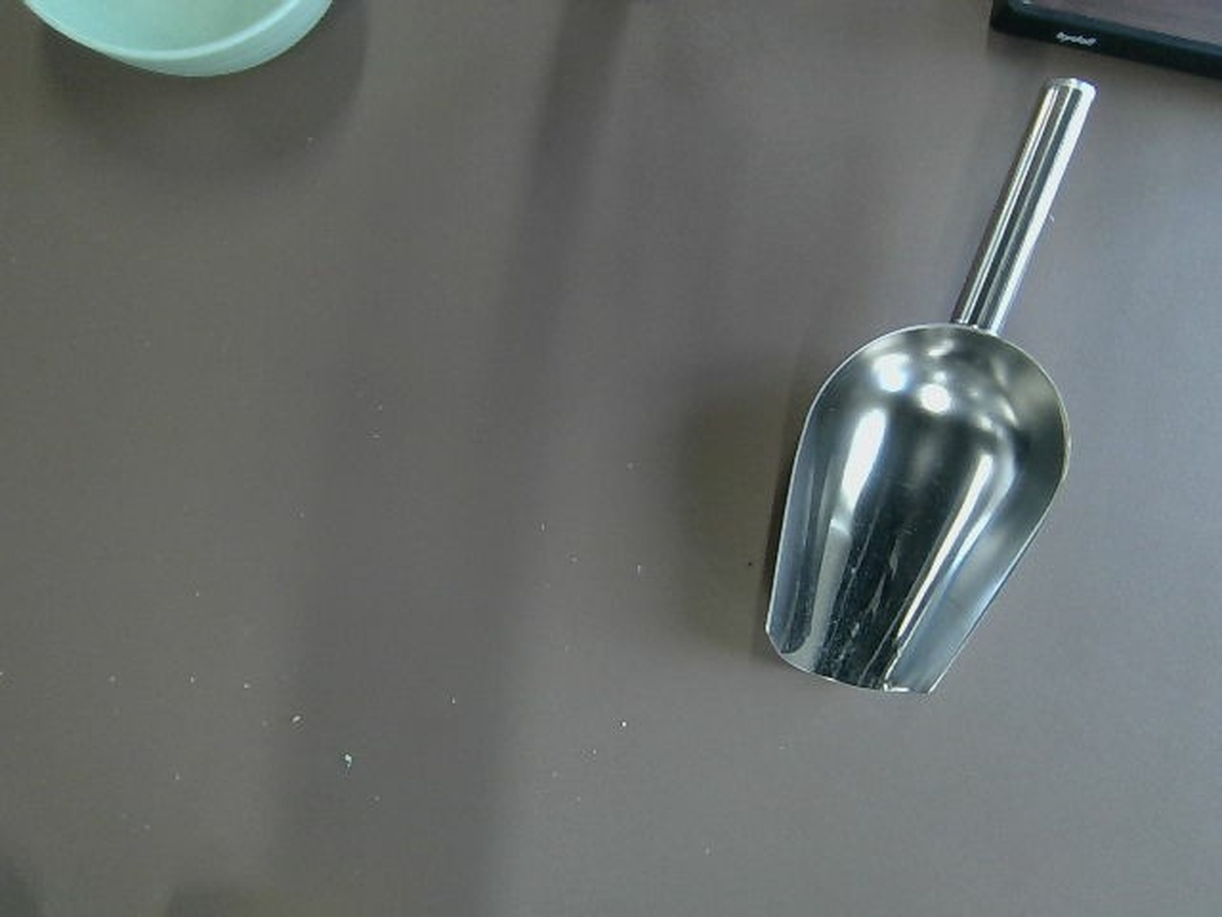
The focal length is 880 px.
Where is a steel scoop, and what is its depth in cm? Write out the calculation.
Pixel: (925, 507)
Edge pixels: (881, 336), (1069, 457)
Size in pixels = sqrt((1069 - 881)**2 + (457 - 336)**2) = 224 px
True size ~ 8.1 cm
Distance from the camera = focal length * true size / size in pixels = 880 * 8.1 / 224 = 31.8 cm
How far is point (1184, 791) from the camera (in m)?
0.36
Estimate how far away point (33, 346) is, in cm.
36.4
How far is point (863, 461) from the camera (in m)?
0.34
